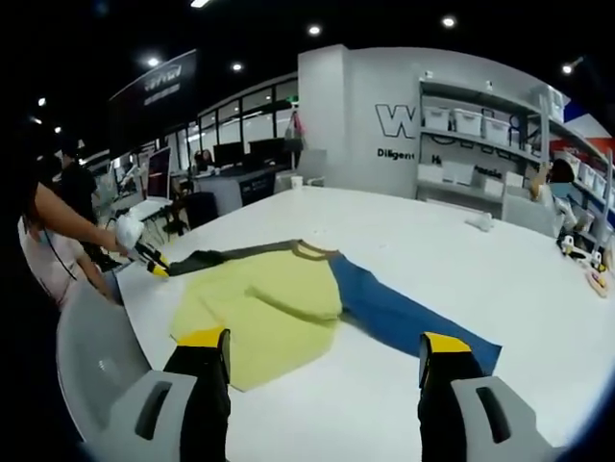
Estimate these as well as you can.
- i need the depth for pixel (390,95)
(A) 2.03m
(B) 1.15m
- (A)
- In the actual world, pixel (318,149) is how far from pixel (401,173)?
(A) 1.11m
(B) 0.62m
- (A)
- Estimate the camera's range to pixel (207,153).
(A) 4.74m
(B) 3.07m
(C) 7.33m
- (B)
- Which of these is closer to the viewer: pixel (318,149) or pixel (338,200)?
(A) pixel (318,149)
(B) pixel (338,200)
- (B)
